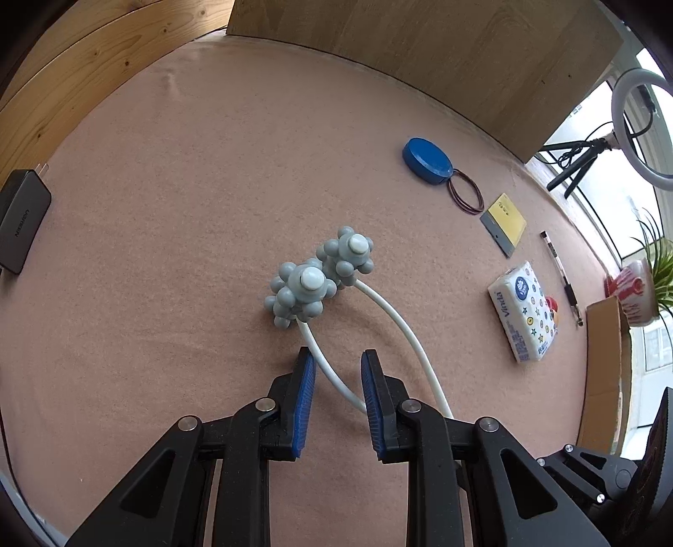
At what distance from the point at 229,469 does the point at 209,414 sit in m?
0.064

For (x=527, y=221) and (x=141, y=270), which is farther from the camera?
(x=527, y=221)

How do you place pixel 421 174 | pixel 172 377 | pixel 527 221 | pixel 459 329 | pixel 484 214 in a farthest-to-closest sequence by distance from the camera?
pixel 527 221, pixel 484 214, pixel 421 174, pixel 459 329, pixel 172 377

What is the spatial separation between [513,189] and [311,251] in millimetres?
304

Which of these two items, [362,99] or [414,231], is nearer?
[414,231]

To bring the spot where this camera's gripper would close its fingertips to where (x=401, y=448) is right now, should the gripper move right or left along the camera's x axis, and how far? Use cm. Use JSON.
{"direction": "right", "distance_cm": 1.9}

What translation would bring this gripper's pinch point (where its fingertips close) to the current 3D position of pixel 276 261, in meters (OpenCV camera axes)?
(-0.034, -0.048, 0.007)

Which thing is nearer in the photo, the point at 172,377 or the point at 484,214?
the point at 172,377

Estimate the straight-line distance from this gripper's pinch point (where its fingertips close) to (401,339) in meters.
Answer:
0.041

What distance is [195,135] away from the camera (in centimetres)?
14.6

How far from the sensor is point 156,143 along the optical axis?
0.134 metres

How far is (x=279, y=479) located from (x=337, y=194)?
174 mm

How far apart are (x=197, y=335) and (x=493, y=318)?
0.205m

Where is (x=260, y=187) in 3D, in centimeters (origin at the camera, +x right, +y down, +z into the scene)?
(-4.9, -6.3, 14.9)

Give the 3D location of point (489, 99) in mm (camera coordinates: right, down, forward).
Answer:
(233, -290, 270)

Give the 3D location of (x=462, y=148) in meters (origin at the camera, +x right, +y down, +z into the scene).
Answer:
(0.150, -0.167, 0.255)

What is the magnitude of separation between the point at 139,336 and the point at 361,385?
0.394 ft

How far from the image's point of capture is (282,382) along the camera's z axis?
0.094 meters

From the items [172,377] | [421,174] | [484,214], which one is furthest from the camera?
[484,214]

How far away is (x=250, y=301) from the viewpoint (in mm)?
127

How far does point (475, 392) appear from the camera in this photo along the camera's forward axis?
0.505ft

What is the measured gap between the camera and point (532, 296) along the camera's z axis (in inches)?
6.57

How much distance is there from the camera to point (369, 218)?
0.554 feet

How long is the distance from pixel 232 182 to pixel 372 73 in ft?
0.904

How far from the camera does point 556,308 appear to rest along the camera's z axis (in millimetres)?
206

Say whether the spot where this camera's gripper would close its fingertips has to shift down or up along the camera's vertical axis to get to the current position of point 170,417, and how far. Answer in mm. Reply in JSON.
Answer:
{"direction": "down", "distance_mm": 29}

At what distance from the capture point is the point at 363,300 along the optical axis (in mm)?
147
